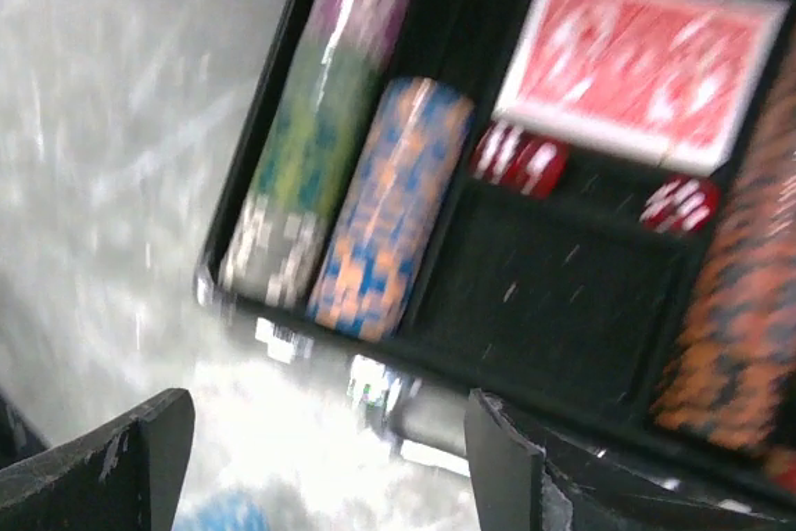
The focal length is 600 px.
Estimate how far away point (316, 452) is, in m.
0.294
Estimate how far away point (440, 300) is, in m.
0.274
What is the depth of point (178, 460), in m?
0.139
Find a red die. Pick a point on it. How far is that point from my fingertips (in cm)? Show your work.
Where the fingertips would meet: pixel (328, 405), depth ≈ 14.9 cm
Red die: pixel (681, 204), depth ≈ 23.5 cm
Forward = object depth - fingertip depth = 23.5 - 14.9 = 8.6 cm
Right of the fingertips ≈ 13.6 cm
Down from the fingertips ≈ -6.8 cm
Straight-line distance = sqrt(forward^2 + right^2 + down^2) = sqrt(8.6^2 + 13.6^2 + (-6.8)^2) = 17.5 cm
